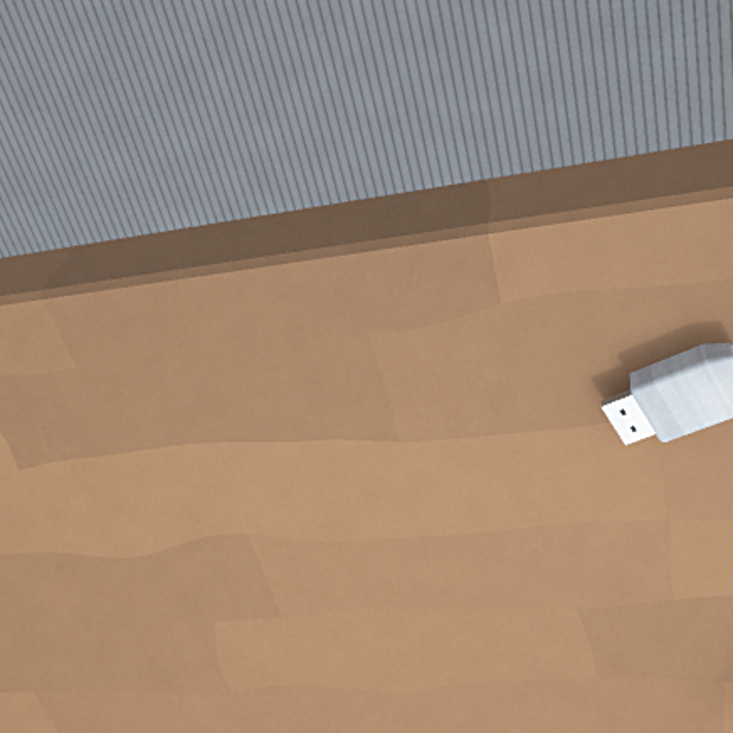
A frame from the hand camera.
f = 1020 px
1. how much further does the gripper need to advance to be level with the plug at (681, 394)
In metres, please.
0.145
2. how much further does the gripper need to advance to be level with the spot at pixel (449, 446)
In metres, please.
0.168
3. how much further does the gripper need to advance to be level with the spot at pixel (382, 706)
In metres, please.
0.178
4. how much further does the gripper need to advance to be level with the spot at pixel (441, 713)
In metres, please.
0.173
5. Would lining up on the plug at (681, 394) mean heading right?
Yep.
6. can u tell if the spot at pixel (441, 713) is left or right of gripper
right
